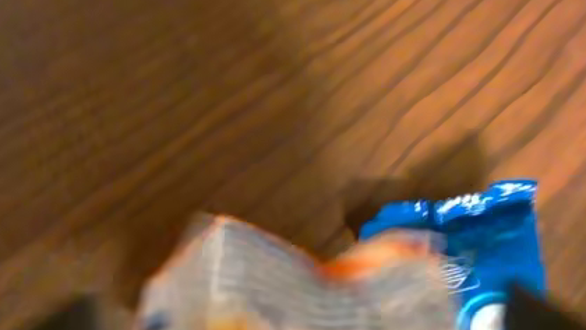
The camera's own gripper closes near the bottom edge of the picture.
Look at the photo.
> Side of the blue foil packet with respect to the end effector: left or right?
I'd say right.
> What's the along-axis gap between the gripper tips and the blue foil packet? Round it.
6 centimetres forward.
